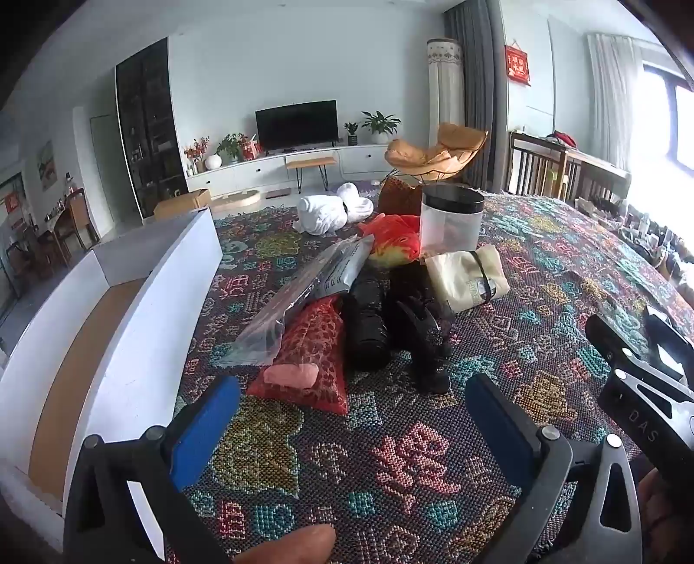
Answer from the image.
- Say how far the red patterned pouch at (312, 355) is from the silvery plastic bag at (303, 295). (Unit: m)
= 0.072
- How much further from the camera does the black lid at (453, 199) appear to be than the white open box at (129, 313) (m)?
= 0.112
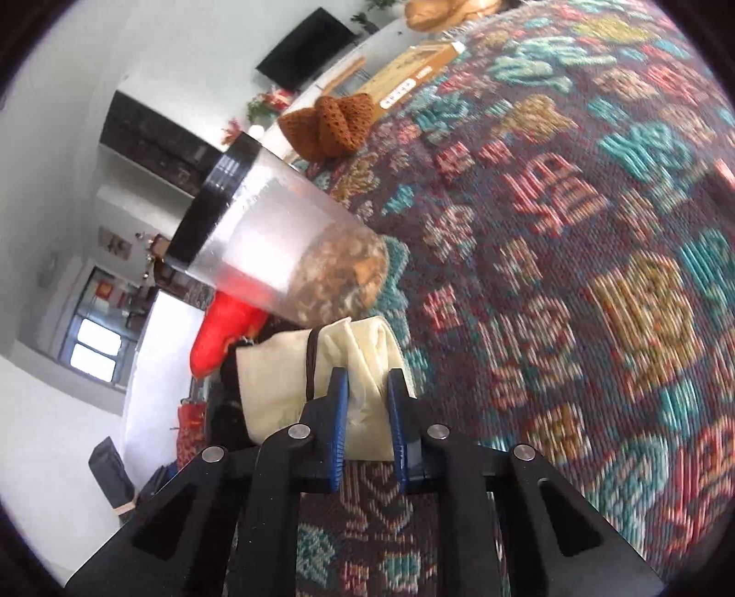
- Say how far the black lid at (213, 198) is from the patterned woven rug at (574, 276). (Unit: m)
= 0.155
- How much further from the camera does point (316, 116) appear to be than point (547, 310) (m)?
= 0.156
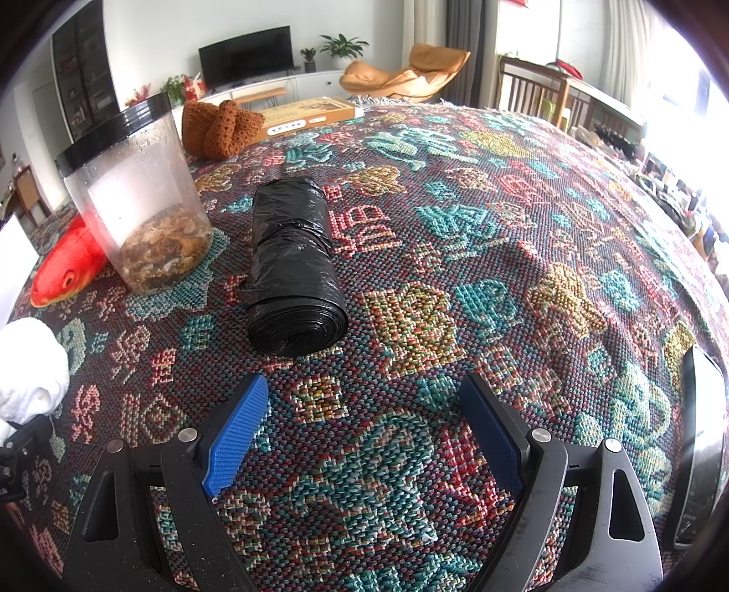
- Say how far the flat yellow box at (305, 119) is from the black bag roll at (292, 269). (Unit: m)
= 0.331
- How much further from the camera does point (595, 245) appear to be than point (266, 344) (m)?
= 0.065
